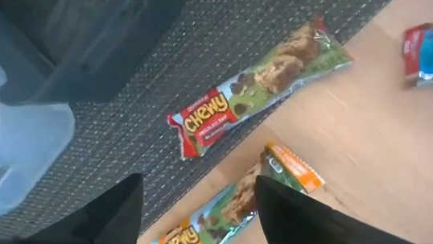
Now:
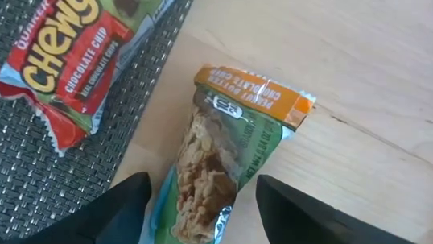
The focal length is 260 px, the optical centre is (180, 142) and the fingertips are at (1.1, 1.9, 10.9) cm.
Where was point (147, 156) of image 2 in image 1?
[220, 176]
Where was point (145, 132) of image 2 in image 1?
[224, 164]
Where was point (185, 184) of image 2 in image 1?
[238, 192]
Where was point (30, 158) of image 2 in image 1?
[165, 154]
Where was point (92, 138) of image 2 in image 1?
[199, 157]
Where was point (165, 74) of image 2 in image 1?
[247, 140]
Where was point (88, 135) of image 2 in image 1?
[198, 155]
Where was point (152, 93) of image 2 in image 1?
[236, 147]
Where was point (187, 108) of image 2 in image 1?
[254, 158]
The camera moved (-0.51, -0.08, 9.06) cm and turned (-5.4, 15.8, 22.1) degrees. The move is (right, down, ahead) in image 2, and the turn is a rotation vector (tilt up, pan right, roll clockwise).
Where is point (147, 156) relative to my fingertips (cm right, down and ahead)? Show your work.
Same point in image 1: (220, 176)
Lens distortion: small
With the camera's turn undone = (220, 176) rotated by (5.4, -15.8, -22.1) degrees = (155, 148)
Parallax in x = 155 - 147 = 8 px, too small to triangulate
Estimated depth ≈ 10.1 cm
Right of the camera = (x - centre x) × depth / focal length = (147 - 180) × 10.1 / 260 = -1.3 cm
Down from the camera = (y - centre y) × depth / focal length = (156 - 142) × 10.1 / 260 = 0.5 cm
From the fingertips = (right, down, depth) - fingertips = (-1.3, 0.5, 10.1) - (1.1, 1.9, 10.9) = (-2.4, -1.4, -0.8) cm
Between the fingers? maybe
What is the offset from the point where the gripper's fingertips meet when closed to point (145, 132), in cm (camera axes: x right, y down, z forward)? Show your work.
Same point in image 1: (224, 164)
Lens distortion: small
With the camera's turn undone = (224, 164) rotated by (5.4, -15.8, -22.1) degrees = (154, 135)
Parallax in x = 154 - 145 = 9 px, too small to triangulate
Estimated depth ≈ 9.9 cm
Right of the camera = (x - centre x) × depth / focal length = (145 - 180) × 9.9 / 260 = -1.3 cm
Down from the camera = (y - centre y) × depth / focal length = (132 - 142) × 9.9 / 260 = -0.4 cm
From the fingertips = (right, down, depth) - fingertips = (-1.3, -0.4, 9.9) - (1.1, 1.9, 10.9) = (-2.4, -2.3, -1.0) cm
Between the fingers? no
